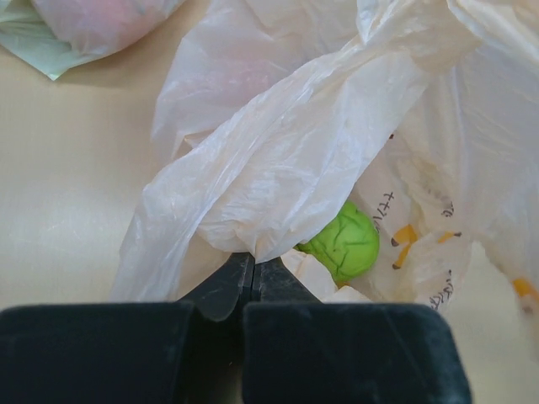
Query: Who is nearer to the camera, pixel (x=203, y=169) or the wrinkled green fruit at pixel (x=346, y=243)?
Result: pixel (x=203, y=169)
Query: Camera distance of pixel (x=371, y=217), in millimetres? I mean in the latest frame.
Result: about 269 mm
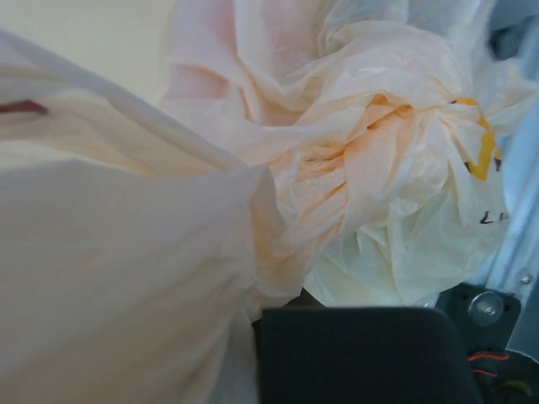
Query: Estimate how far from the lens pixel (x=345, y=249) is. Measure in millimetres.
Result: about 225 mm
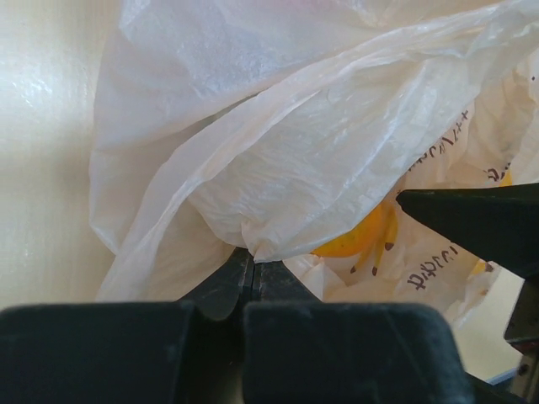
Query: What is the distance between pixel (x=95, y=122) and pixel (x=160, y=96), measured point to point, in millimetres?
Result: about 32 mm
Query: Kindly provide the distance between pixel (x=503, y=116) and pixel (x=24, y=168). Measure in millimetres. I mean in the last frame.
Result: about 253 mm
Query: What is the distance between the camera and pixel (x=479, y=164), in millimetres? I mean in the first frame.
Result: about 218 mm
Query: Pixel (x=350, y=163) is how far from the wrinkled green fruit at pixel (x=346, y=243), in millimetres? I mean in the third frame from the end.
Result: about 120 mm
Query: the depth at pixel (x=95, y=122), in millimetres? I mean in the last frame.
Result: about 146 mm
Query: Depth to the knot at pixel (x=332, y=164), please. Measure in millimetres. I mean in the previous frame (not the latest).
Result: about 195 mm
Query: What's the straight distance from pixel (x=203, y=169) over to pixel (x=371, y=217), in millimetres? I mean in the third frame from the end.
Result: about 181 mm
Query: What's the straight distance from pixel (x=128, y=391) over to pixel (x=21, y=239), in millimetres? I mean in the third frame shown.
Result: about 151 mm
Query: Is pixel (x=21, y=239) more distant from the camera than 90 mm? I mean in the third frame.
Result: yep
